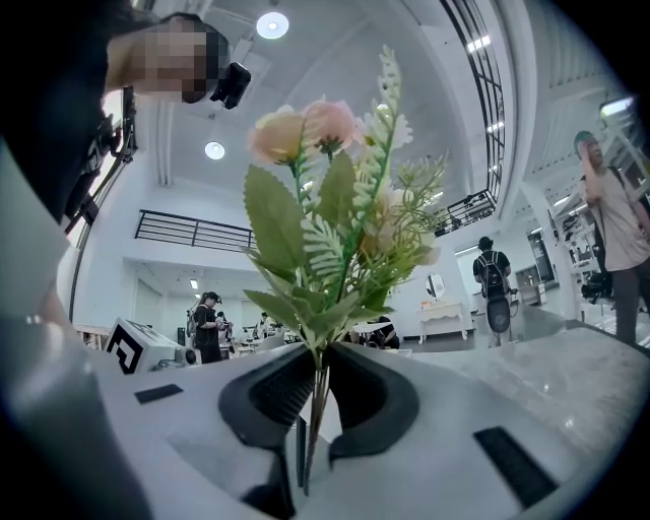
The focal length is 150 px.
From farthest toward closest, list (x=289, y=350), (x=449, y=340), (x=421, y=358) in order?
(x=449, y=340), (x=421, y=358), (x=289, y=350)

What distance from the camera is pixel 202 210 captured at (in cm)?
330.3

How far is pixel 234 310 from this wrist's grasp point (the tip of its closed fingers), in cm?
539.0

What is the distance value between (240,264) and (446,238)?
5635 millimetres

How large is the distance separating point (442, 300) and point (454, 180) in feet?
13.518

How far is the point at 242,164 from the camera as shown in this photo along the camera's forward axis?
334.9 centimetres

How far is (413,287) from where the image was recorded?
317.9 cm

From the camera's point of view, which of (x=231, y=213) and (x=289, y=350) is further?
(x=231, y=213)

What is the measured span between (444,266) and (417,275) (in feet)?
2.009

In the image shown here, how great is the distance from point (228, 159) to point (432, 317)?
19.862ft

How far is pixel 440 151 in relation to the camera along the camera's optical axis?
3406 mm

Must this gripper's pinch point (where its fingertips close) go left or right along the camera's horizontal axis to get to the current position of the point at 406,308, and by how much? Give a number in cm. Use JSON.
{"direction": "right", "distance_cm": 187.1}

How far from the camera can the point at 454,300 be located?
2.540 m

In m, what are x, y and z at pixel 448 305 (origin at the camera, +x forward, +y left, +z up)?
(2.501, -2.424, -0.806)

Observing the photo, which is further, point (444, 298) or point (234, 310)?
point (234, 310)

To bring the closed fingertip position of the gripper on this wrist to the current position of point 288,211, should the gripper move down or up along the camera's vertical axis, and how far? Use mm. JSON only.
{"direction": "up", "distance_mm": 85}

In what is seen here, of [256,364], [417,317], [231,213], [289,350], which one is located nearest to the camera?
[256,364]

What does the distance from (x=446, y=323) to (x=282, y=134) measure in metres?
3.695

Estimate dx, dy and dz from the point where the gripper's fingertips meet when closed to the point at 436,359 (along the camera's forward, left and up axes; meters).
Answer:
(0.422, -0.498, -0.366)

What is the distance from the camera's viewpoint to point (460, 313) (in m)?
2.296

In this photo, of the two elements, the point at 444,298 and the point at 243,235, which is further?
the point at 243,235

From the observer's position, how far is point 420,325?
2.890 m

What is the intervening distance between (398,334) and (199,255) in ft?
16.791

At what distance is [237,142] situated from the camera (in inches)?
109.91

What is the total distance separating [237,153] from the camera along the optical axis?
3.052 metres

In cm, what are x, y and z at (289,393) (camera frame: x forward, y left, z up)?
(7.1, 2.0, -7.3)

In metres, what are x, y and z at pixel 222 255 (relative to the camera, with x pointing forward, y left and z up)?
(3.442, 2.565, 0.222)
